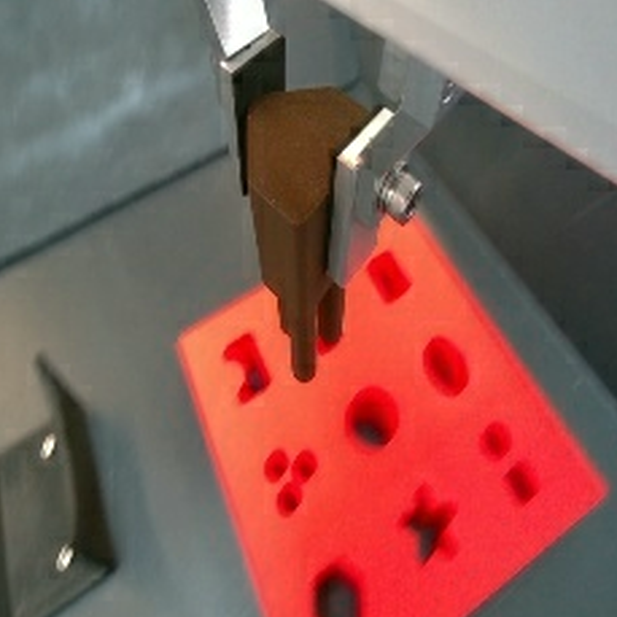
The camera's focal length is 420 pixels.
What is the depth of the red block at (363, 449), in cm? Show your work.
Physical size ≈ 22.8 cm
Edges: (240, 535), (511, 348)
Size in the image = sqrt((511 - 240)^2 + (535 - 348)^2) = 329 px
Depth = focal length * physical size / size in the image = 420 * 22.8 / 329 = 29.1 cm
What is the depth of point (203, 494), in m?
0.343
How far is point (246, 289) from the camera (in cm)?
42.6
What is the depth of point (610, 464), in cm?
32.9
